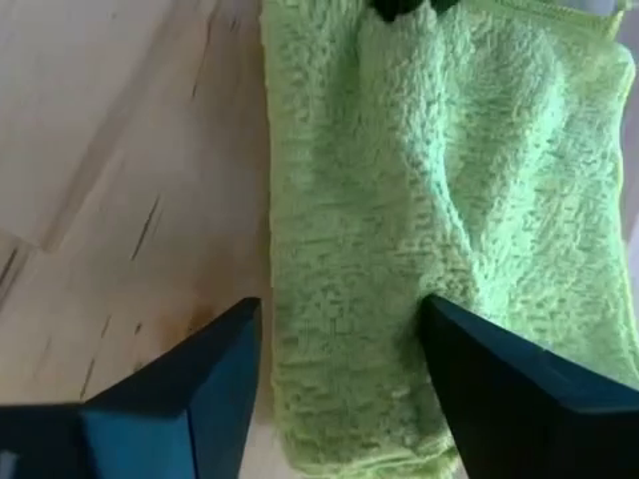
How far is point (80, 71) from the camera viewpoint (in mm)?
107

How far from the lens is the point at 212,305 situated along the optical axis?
0.114 metres

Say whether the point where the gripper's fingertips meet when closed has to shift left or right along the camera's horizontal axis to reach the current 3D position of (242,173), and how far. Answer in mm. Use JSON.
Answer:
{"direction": "left", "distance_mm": 27}

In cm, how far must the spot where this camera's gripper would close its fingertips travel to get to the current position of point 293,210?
3.0

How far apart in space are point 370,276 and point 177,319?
51mm

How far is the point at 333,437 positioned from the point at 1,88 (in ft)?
0.378

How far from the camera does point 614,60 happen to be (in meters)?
0.157

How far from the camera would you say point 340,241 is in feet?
0.365

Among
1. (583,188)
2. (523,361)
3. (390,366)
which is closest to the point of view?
(523,361)

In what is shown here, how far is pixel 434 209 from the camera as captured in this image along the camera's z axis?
0.367 feet

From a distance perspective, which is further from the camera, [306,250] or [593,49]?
[593,49]

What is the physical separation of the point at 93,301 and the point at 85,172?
0.106 ft

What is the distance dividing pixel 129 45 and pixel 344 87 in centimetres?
5.8

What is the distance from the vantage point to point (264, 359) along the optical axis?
4.65 inches

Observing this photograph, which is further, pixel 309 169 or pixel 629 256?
pixel 629 256

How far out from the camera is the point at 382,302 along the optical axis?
108mm

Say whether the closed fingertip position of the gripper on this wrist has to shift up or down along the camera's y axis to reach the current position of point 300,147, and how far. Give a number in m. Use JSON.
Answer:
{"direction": "up", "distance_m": 0.044}

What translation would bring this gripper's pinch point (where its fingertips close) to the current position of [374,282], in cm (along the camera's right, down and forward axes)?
(0.8, -0.8, 0.0)

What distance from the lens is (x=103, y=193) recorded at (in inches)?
4.20

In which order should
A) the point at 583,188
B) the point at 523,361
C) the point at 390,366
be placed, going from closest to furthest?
the point at 523,361 → the point at 390,366 → the point at 583,188

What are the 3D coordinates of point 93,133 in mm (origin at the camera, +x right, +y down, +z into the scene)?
(-57, -27, 107)

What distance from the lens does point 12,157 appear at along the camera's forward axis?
0.328ft

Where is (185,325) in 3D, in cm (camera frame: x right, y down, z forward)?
(-3.5, 2.3, 11.2)

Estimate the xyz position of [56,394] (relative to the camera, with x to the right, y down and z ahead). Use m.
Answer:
(-0.063, 0.037, 0.100)

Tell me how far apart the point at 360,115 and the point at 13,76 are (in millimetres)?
88

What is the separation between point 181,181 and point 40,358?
5.5 centimetres

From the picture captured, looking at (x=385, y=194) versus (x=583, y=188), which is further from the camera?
(x=583, y=188)
